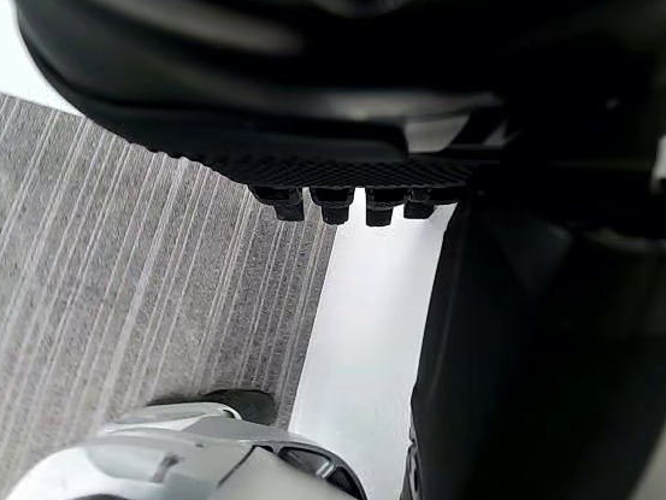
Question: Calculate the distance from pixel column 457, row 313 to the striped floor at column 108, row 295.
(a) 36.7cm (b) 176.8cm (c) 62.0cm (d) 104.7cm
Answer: (c) 62.0cm

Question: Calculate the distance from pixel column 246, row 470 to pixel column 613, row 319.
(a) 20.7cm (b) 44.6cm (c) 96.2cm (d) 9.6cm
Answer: (d) 9.6cm

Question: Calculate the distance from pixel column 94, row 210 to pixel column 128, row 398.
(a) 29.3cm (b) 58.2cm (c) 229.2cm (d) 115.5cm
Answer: (a) 29.3cm

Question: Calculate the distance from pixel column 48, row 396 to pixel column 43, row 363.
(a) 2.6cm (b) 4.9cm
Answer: (b) 4.9cm

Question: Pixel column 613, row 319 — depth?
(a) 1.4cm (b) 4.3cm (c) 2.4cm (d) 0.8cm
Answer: (b) 4.3cm

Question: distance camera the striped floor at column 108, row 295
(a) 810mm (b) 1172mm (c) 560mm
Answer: (c) 560mm

